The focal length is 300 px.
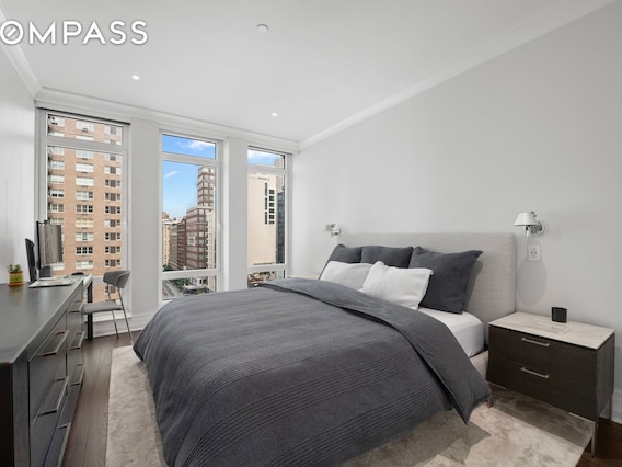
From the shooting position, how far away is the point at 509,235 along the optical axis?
98.8 inches

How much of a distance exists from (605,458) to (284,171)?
4.94m

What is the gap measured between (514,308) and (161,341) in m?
2.70

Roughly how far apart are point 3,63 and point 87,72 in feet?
2.16

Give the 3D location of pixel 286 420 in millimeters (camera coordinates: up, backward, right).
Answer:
(-767, -1230, -103)

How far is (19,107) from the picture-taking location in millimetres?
2740

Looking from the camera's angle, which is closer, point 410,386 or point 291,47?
point 410,386

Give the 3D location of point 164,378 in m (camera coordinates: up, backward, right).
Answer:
(-0.82, -1.68, -0.83)

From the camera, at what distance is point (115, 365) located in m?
2.71

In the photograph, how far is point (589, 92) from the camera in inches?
84.8

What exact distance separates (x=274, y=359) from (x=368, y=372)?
0.49 meters

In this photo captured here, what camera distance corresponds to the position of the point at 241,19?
2277 millimetres

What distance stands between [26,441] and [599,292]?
316 centimetres

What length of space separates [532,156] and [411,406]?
2.13 metres

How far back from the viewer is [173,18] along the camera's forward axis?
2240mm

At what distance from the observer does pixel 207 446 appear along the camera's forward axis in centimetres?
114

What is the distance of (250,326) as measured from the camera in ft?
6.15

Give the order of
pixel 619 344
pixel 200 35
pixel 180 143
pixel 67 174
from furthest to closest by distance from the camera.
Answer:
pixel 180 143
pixel 67 174
pixel 200 35
pixel 619 344

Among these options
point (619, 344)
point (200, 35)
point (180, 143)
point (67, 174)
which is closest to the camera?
point (619, 344)

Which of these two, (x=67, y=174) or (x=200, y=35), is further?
(x=67, y=174)

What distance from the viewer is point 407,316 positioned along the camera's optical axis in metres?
1.98

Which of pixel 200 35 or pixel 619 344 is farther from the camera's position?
pixel 200 35

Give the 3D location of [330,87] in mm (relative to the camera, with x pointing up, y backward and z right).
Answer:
(1622, -3336, 207)
